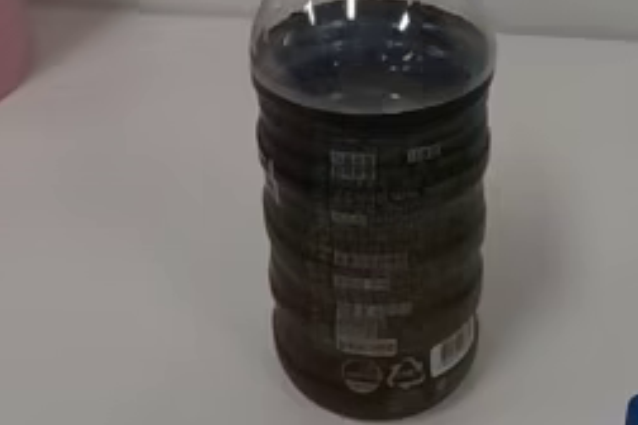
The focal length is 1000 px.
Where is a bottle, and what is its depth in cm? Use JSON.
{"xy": [373, 77], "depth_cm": 25.8}
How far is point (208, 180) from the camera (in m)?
0.445
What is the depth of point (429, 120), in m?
0.262
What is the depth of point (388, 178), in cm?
26.8
